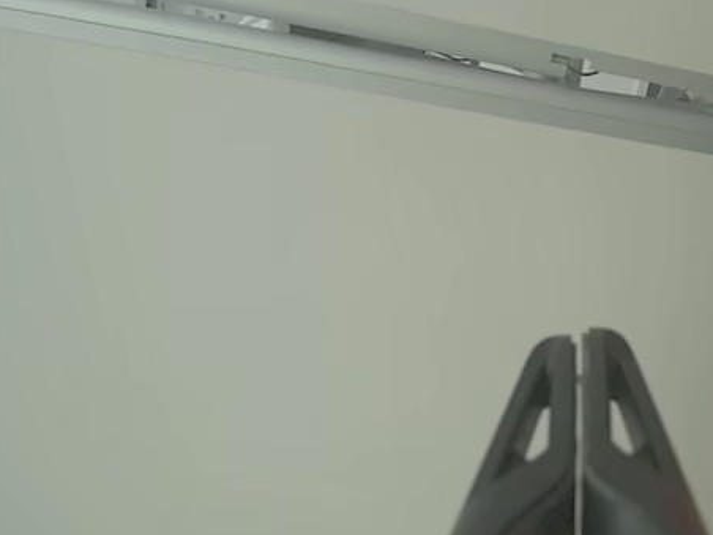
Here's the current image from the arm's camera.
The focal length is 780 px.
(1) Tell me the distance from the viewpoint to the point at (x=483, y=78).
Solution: ~71.4 cm
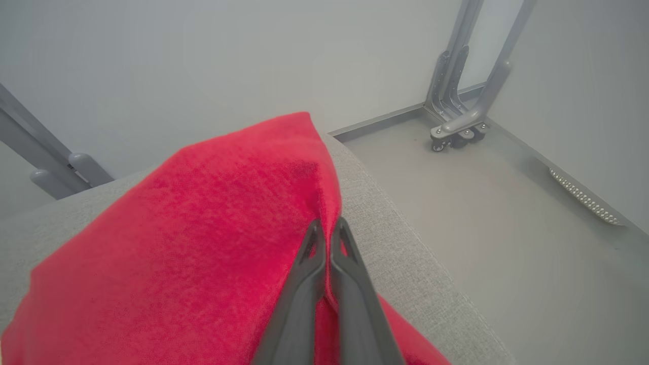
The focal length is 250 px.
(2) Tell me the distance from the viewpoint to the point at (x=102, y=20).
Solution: ~37.7 cm
